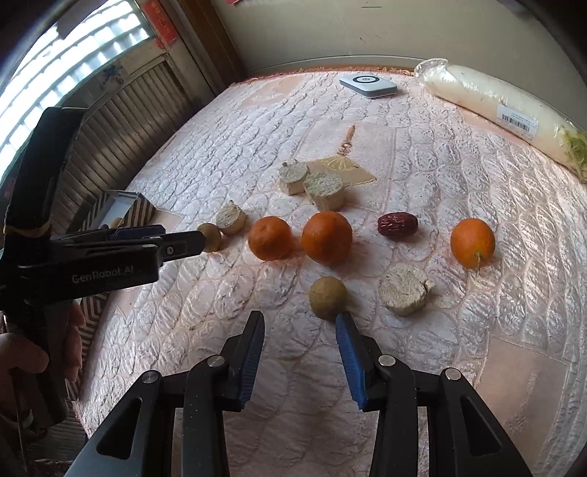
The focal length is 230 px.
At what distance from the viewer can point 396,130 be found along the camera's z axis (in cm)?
20.5

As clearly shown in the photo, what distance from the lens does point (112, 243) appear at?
8.9cm

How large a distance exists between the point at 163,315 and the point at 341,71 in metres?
0.51

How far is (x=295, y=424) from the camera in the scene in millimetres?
111

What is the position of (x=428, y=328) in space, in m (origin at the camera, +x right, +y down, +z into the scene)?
(0.081, 0.041, 0.116)

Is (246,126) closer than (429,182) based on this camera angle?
No

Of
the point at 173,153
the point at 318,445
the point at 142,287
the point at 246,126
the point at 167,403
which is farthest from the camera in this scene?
the point at 173,153

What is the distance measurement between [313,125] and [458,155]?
17.6 centimetres

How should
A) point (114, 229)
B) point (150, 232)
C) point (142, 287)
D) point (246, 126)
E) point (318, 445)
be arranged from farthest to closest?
point (246, 126)
point (142, 287)
point (150, 232)
point (114, 229)
point (318, 445)

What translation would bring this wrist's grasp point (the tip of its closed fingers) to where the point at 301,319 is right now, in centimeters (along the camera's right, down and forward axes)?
(0.3, 0.1, 1.4)

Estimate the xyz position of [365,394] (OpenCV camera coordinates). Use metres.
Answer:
(0.024, 0.045, 0.065)

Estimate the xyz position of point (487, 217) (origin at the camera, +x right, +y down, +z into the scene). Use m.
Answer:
(0.155, -0.035, 0.132)

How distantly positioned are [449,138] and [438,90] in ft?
0.35

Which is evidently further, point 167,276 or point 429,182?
point 167,276

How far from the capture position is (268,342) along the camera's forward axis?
0.464 ft

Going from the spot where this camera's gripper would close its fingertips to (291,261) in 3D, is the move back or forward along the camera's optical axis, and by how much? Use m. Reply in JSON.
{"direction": "forward", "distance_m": 0.036}

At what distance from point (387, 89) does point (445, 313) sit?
11.95 inches

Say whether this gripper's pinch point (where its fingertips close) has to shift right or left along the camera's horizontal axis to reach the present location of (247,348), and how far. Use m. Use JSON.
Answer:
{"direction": "left", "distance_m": 0.021}

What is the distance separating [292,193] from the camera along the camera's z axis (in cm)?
19.3

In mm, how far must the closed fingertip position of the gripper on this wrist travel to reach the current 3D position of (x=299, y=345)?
18

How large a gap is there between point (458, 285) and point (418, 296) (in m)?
0.04

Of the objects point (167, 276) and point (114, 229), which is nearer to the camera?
point (114, 229)

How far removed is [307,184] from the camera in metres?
0.17

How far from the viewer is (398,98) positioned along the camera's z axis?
23.7 cm

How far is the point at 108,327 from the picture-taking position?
7.71 inches

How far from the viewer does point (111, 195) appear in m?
0.34

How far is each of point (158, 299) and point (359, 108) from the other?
0.33 m
